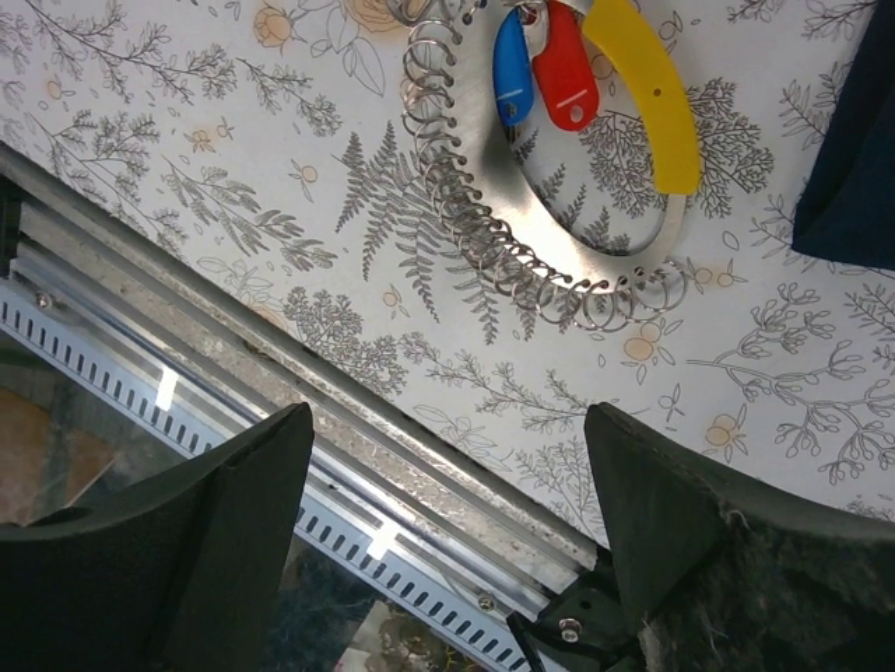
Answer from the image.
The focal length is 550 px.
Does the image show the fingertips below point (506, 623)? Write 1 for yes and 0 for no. 0
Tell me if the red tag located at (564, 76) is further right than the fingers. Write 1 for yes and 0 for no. 1
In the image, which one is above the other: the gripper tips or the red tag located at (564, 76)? the red tag located at (564, 76)
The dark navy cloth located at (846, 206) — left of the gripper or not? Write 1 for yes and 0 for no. 0
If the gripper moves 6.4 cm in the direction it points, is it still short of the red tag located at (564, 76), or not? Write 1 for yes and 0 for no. 1
